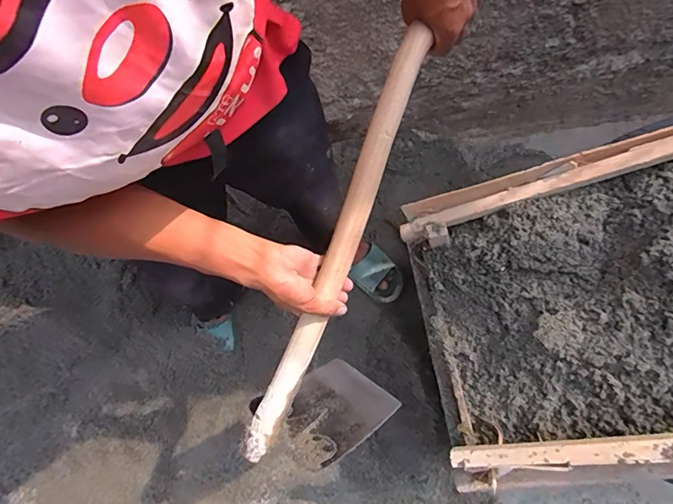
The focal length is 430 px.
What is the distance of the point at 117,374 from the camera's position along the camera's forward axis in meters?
1.23

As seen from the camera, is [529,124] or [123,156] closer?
[123,156]

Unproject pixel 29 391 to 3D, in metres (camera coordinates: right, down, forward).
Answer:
(-0.884, 0.403, 1.232)

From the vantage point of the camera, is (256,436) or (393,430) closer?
(256,436)

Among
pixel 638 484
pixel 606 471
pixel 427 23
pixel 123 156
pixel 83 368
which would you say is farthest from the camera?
pixel 83 368

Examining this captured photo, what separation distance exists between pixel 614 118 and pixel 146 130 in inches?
60.08

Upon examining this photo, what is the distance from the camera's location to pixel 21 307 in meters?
1.25

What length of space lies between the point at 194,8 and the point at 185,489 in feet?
4.08

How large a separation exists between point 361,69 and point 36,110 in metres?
0.90

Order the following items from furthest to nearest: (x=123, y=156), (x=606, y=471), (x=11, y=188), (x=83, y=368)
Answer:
(x=83, y=368) > (x=606, y=471) > (x=123, y=156) > (x=11, y=188)

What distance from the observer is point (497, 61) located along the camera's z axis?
104.1 centimetres

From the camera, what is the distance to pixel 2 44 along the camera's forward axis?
0.614 ft

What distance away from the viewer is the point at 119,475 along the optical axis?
1.15 meters

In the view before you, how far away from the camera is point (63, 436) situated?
1206 mm

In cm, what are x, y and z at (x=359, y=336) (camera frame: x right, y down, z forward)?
(6.7, 24.4, 123.7)

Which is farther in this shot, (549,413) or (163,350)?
(163,350)

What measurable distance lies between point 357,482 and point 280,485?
0.680 feet

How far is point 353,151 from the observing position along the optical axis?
52.06 inches

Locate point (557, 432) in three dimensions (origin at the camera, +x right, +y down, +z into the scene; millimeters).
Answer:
(392, 321, 760)

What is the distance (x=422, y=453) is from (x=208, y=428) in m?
0.60

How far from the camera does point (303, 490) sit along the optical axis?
1.15 metres

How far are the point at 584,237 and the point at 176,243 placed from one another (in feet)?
2.18

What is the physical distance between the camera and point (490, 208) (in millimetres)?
811
